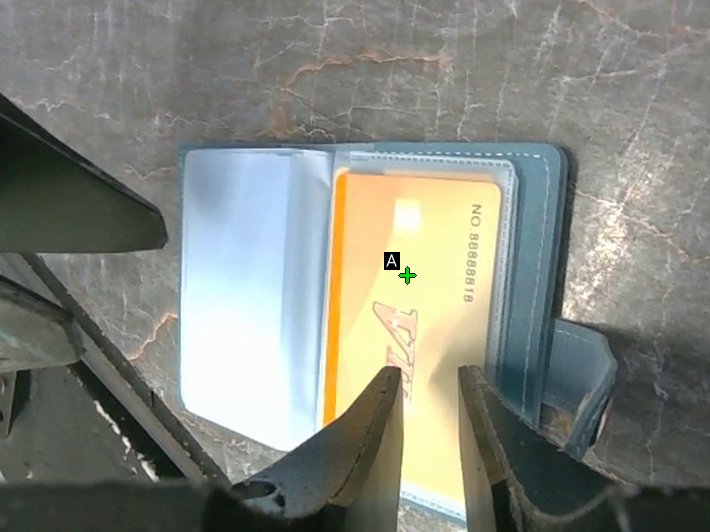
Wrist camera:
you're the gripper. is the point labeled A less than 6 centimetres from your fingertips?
Yes

